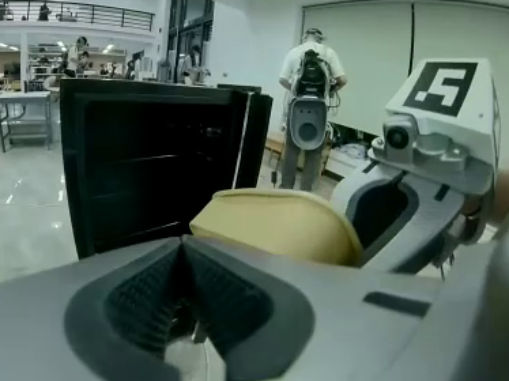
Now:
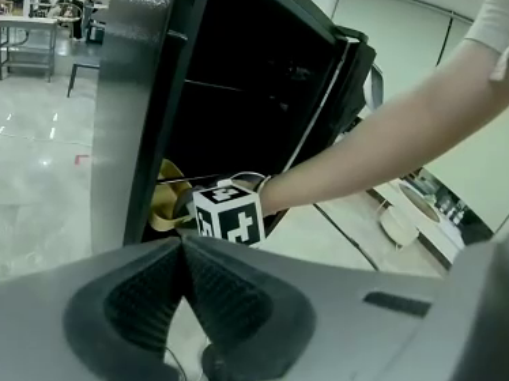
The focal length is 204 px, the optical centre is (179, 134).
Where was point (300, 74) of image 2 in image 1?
[210, 132]
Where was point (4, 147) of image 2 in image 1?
[11, 215]
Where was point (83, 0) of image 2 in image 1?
[75, 68]
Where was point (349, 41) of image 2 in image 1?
[249, 94]
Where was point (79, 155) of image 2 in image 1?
hidden
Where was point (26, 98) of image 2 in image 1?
[28, 168]
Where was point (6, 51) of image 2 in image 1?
[6, 124]
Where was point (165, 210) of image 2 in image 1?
hidden
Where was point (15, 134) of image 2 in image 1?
[20, 202]
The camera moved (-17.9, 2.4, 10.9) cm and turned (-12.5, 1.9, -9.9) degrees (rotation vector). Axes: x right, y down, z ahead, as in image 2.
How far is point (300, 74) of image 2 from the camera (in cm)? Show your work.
In image 1: (210, 132)
Lens distortion: too large to triangulate
Estimated depth ~ 38.2 cm
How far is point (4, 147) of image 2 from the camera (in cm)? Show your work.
In image 1: (11, 215)
Lens distortion: too large to triangulate
Estimated depth ~ 122.8 cm
